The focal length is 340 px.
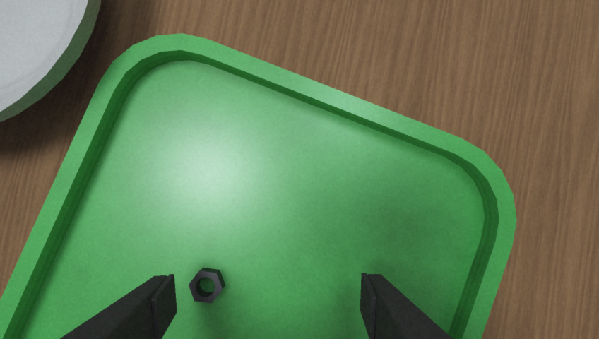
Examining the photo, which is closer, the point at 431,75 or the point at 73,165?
the point at 73,165

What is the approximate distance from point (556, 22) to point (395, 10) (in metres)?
0.080

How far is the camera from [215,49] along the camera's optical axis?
0.148 m

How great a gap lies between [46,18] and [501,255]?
0.757ft

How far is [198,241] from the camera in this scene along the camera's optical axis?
6.00 inches

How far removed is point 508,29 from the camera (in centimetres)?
16.6

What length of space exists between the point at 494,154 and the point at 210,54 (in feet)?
0.459

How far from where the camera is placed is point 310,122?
0.157 meters

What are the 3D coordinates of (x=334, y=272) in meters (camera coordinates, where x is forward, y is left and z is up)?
(0.152, -0.016, -0.047)

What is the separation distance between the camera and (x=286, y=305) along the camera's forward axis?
5.95 inches

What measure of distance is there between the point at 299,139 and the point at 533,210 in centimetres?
11.5

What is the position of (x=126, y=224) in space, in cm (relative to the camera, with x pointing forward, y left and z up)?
(15.2, 7.8, -2.5)

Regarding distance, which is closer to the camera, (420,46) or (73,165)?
(73,165)

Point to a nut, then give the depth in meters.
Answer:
(197, 288), 0.146 meters

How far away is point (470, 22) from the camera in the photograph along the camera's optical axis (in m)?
0.166

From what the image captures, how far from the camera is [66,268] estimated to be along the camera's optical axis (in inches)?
5.93

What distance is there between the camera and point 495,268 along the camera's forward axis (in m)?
0.143

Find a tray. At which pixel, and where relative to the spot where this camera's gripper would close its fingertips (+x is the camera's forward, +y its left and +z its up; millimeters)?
(258, 205), offset (28, 7, 29)
